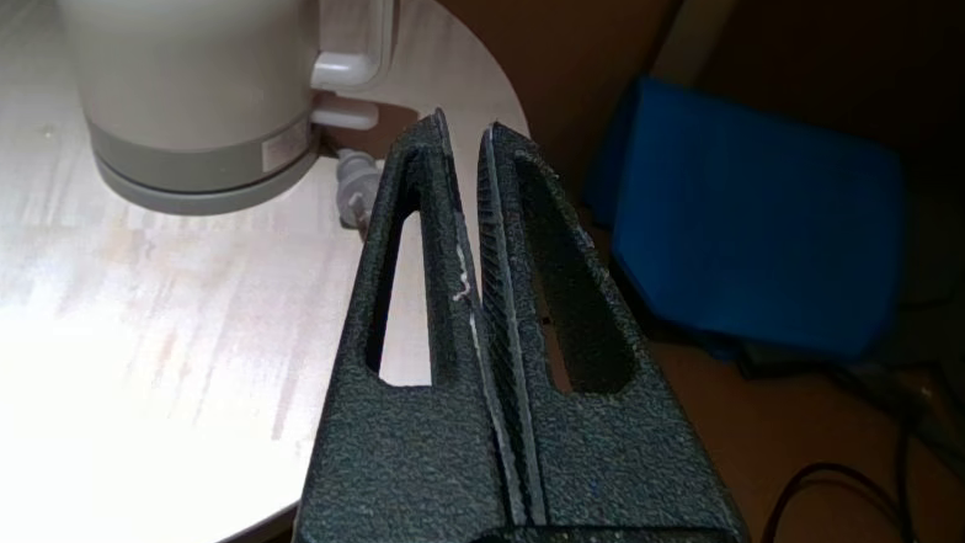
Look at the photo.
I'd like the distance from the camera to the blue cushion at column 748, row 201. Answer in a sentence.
In camera coordinates, the blue cushion at column 748, row 201 has a depth of 75.8 centimetres.
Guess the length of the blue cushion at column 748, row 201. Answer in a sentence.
The longest side of the blue cushion at column 748, row 201 is approximately 31.4 centimetres.
